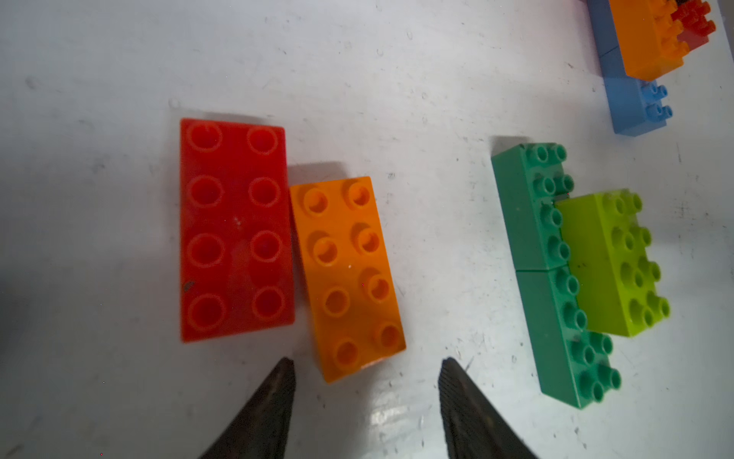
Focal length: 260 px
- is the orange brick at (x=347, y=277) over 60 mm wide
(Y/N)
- N
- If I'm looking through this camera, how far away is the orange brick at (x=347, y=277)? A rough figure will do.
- About 91 mm
